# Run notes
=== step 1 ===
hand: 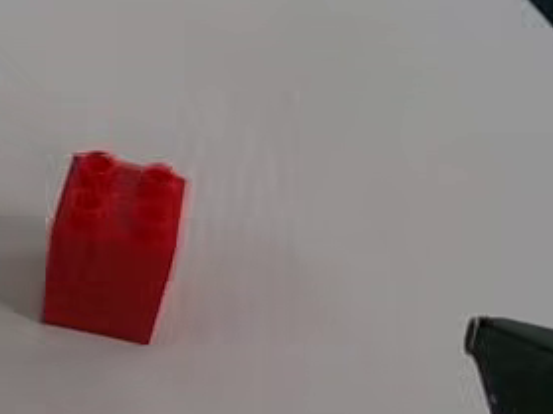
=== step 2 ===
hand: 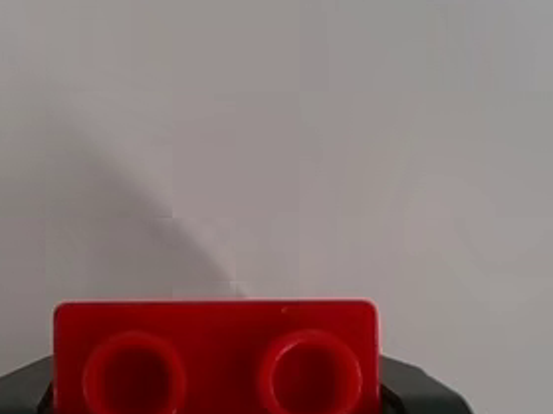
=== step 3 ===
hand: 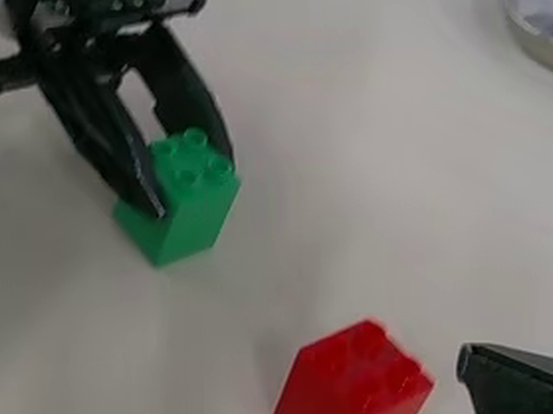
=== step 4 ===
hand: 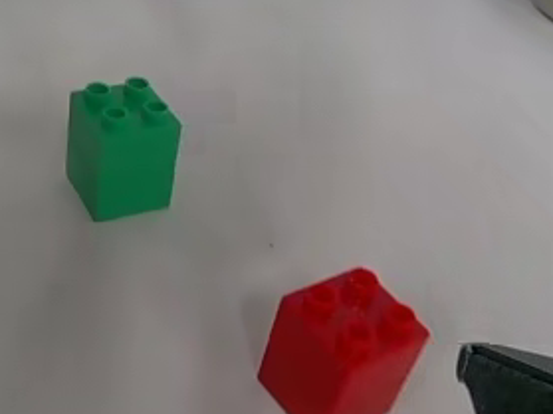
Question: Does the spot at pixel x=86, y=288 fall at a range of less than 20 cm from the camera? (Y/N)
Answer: N

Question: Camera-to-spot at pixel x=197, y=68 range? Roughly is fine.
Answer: Maybe 39 cm.

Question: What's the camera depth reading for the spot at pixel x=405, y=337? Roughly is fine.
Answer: Approximately 22 cm.

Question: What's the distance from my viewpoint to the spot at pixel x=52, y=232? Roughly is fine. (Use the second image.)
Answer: 13 cm or so.

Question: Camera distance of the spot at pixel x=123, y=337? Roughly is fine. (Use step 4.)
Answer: About 25 cm.

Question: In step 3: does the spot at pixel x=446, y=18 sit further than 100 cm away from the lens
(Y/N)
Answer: N

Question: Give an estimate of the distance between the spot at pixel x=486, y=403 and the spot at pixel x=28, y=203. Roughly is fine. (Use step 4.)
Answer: About 23 cm, straight-line.

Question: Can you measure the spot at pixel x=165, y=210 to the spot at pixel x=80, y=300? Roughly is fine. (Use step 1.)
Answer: I'd say 3 cm.

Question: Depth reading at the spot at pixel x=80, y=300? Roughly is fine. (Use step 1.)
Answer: Estimated at 20 cm.

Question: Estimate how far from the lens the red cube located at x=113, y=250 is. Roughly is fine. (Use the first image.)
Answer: 19 cm, roughly.

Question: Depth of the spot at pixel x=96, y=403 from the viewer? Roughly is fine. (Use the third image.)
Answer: 25 cm.

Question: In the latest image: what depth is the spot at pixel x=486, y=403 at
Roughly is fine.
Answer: The camera is 10 cm from the spot at pixel x=486, y=403.

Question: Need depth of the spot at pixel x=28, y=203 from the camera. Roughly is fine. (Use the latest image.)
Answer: Around 29 cm.

